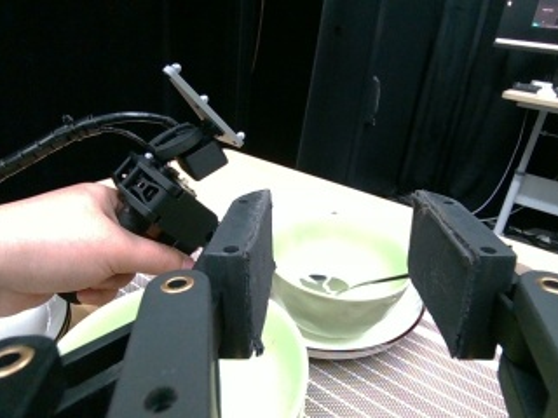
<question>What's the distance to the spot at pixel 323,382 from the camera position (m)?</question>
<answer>Roughly 0.278 meters.</answer>
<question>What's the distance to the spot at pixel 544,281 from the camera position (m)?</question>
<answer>Roughly 0.067 meters.</answer>
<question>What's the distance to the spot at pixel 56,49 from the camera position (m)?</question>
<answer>Roughly 1.058 meters.</answer>
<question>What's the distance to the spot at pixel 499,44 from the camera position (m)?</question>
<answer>Roughly 1.523 meters.</answer>
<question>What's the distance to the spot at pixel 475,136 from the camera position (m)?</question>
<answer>Roughly 1.915 meters.</answer>
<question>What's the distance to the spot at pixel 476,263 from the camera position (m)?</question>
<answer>Roughly 0.073 meters.</answer>
